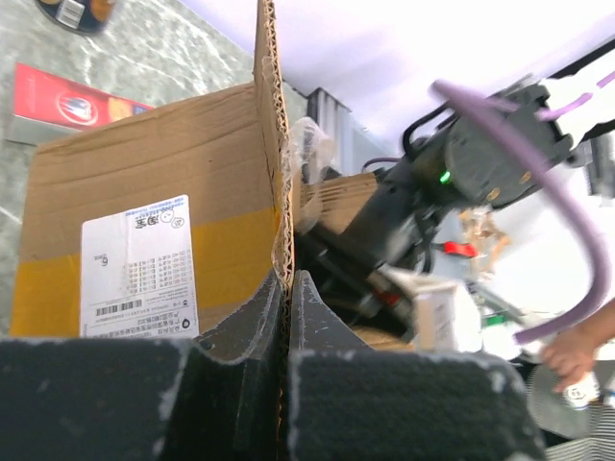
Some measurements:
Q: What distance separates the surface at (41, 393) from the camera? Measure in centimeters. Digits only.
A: 3.1
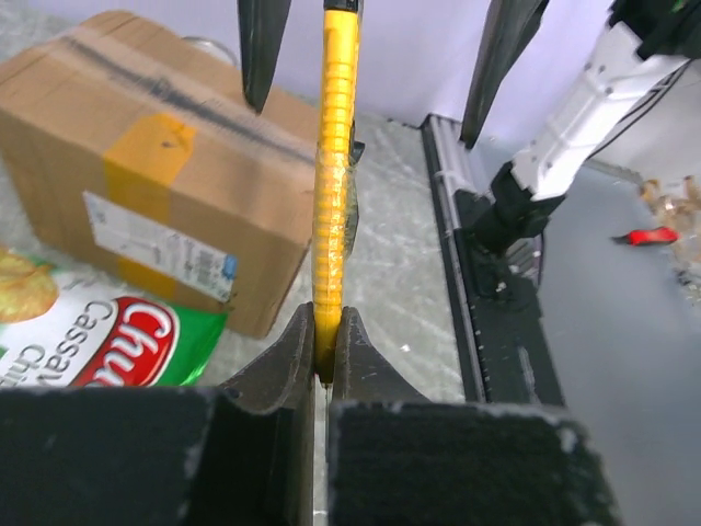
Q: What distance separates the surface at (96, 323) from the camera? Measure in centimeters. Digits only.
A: 32.4
